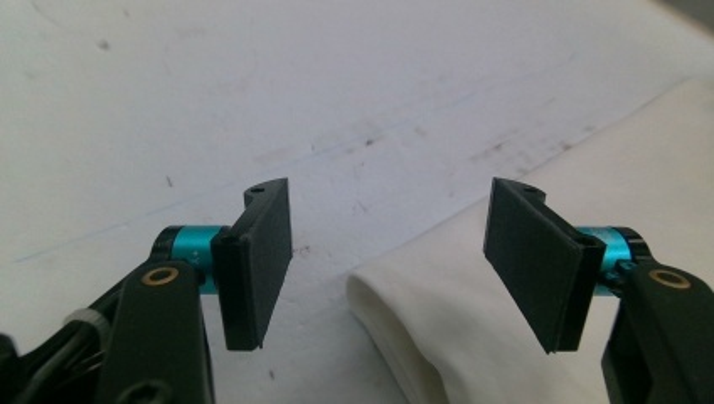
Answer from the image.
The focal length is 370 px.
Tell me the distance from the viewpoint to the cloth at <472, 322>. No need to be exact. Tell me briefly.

I'd estimate 14 centimeters.

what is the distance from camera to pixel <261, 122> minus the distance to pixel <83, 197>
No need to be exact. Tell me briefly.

Roughly 4 centimeters farther from the camera.

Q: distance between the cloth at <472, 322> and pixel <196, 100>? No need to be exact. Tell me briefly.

About 16 centimeters.

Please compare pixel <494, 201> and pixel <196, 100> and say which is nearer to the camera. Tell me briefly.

The nearer one is pixel <494, 201>.

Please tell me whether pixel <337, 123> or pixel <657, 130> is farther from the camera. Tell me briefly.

Pixel <657, 130>, by depth.

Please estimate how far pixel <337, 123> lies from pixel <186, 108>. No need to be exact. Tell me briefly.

Around 7 centimeters.

